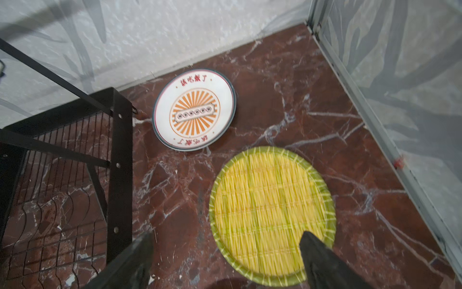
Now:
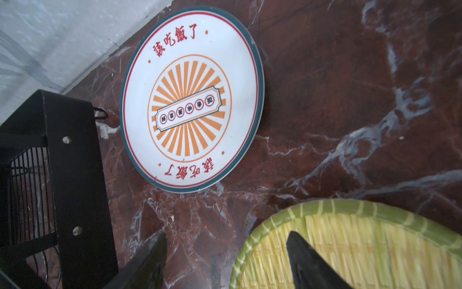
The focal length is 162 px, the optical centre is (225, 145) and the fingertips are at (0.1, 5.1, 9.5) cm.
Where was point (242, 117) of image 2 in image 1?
[224, 117]
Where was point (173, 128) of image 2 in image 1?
[185, 121]
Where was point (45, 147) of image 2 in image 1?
[110, 116]
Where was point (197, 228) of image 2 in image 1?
[192, 175]
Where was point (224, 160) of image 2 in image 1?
[213, 135]
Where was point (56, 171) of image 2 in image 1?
[115, 130]
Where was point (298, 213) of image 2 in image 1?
[246, 153]
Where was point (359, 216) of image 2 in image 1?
[268, 152]
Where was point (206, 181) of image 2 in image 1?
[203, 144]
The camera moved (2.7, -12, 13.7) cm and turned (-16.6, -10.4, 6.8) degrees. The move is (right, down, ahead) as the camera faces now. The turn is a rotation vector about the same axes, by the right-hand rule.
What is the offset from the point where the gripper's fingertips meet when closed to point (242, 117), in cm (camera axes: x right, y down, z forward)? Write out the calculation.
Match in image 1: (224, 117)
Lens distortion: small
With the camera's turn undone = (224, 117) rotated by (16.6, 10.4, -6.8) degrees = (248, 62)
Shift in y = 62 - 117 = -55 px
Pixels from centre = 62 - 145 = -83 px
Depth = (focal length * move down - pixels from centre * move ahead) / shift = (162 * (-12) - (-83) * 13.7) / (-55) = (-1944 - (-1137.1)) / (-55) = -806.9 / (-55) = 14.7 cm
Right of the camera ≈ 1.5 cm
Down from the camera ≈ -2.3 cm
From the fingertips = (right, down, depth) - fingertips = (1.5, -2.3, 14.7) - (0.1, 5.1, 9.5) = (1.4, -7.4, 5.2) cm
Between the fingers? no
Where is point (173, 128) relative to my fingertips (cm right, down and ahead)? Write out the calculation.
Match in image 1: (185, 121)
Lens distortion: small
With the camera's turn undone = (185, 121) rotated by (16.6, 10.4, -6.8) degrees = (208, 75)
Shift in y = 75 - 128 = -53 px
Pixels from centre = 75 - 145 = -70 px
Depth = (focal length * move down - pixels from centre * move ahead) / shift = (162 * (-12) - (-70) * 13.7) / (-53) = (-1944 - (-959)) / (-53) = -985 / (-53) = 18.6 cm
Right of the camera = (x - centre x) * depth / focal length = (173 - 225) * 18.6 / 162 = -6.0 cm
Down from the camera = (y - centre y) * depth / focal length = (128 - 145) * 18.6 / 162 = -2.0 cm
From the fingertips = (right, down, depth) - fingertips = (-6.0, -2.0, 18.6) - (0.1, 5.1, 9.5) = (-6.1, -7.1, 9.1) cm
Between the fingers? no
